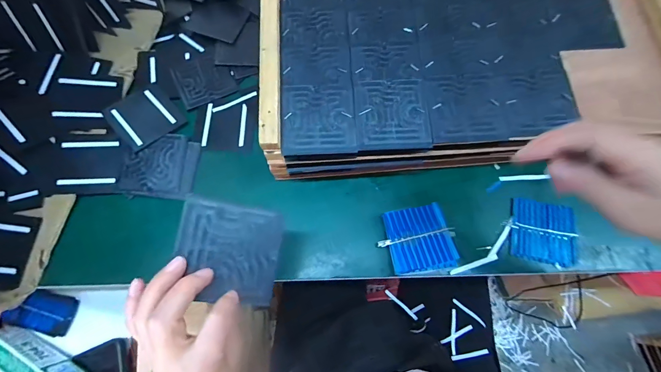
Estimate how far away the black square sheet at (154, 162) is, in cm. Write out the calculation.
Edge pixels: (122, 166), (197, 166)
True size ~ 9.6 cm
Apparent size = 197 - 122 = 75 px
Focal length ~ 300 px
Depth = focal length * true size / apparent size = 300 * 9.6 / 75 = 38.4 cm
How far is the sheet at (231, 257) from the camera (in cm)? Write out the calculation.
Edge pixels: (175, 245), (278, 263)
True size ~ 8.4 cm
Apparent size = sqrt((278 - 175)**2 + (263 - 245)**2) = 105 px
Depth = focal length * true size / apparent size = 300 * 8.4 / 105 = 24.0 cm
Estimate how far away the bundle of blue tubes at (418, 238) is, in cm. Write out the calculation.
Edge pixels: (379, 246), (452, 232)
True size ~ 8.7 cm
Apparent size = sqrt((452 - 379)**2 + (246 - 232)**2) = 74 px
Depth = focal length * true size / apparent size = 300 * 8.7 / 74 = 35.3 cm
